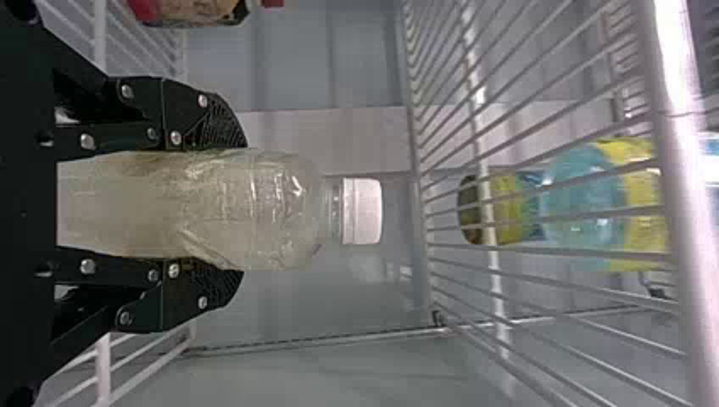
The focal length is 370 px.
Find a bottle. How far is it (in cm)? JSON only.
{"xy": [241, 207], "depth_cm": 13.9}
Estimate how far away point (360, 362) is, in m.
0.336
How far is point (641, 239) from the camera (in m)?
0.172
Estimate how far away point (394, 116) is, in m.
0.461
